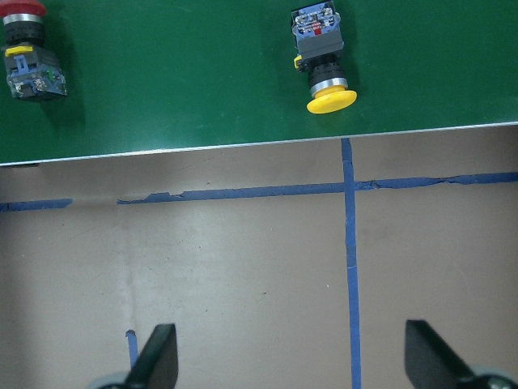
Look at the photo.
Estimate the left/right move needed to align the gripper with the yellow-capped button at pixel x=332, y=99.
right 4.0 centimeters
Still short of the yellow-capped button at pixel x=332, y=99 after the jaws advance 7 centimeters straight ahead?
yes
